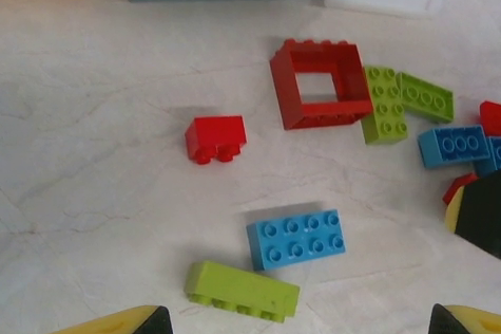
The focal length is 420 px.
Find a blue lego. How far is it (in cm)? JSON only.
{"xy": [296, 238], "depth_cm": 27.9}
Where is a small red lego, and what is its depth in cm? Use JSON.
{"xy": [214, 138], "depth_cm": 25.8}
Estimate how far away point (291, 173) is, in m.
0.311
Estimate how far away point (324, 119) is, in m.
0.315
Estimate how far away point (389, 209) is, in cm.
34.4
